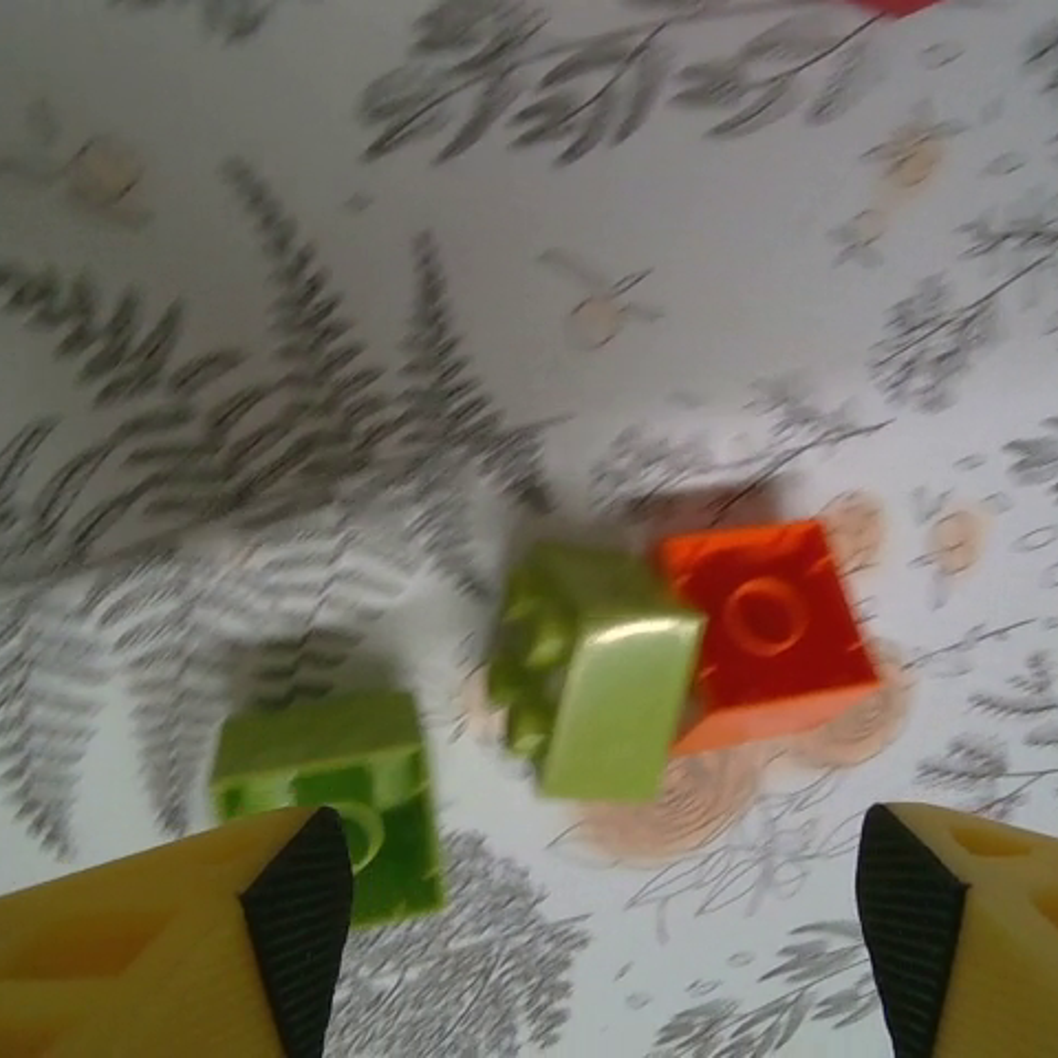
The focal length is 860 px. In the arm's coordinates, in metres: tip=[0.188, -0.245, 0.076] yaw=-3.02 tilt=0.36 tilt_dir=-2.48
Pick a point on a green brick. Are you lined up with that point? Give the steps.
Green brick: at (596, 640)
Going straight down, the gripper lands at: (524, 699)
Gap right in the image ≈ 0.009 m
Gap up in the image ≈ 0.010 m
Image right, in the arm's axes = (cos(yaw), sin(yaw)) = (cos(-3.02), sin(-3.02)) = (-0.993, -0.121)
Image up, in the arm's axes = (-sin(yaw), cos(yaw)) = (0.121, -0.993)
Move = gap right × image right + gap up × image up = 0.009 × (-0.993, -0.121) + 0.010 × (0.121, -0.993) = (-0.008, -0.011) m
Target = tip + move = (0.188, -0.245) + (-0.008, -0.011) = (0.180, -0.256) m
Distance to move = √((-0.008)² + (-0.011)²) = 0.014 m
Lined up (within 0.02 m)? 0.014 < 0.02, so yes
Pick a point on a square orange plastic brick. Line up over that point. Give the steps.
Square orange plastic brick: at (783, 666)
Going straight down, the gripper lands at: (524, 699)
Gap right in the image ≈ 0.043 m
Gap up in the image ≈ -0.001 m
Image right, in the arm's axes = (cos(yaw), sin(yaw)) = (cos(-3.02), sin(-3.02)) = (-0.993, -0.121)
Image up, in the arm's axes = (-sin(yaw), cos(yaw)) = (0.121, -0.993)
Move = gap right × image right + gap up × image up = 0.043 × (-0.993, -0.121) + (-0.001) × (0.121, -0.993) = (-0.043, -0.004) m
Target = tip + move = (0.188, -0.245) + (-0.043, -0.004) = (0.145, -0.249) m
Distance to move = √((-0.043)² + (-0.004)²) = 0.043 m
Lined up before the move (within 0.02 m)? 0.043 ≥ 0.02, so no
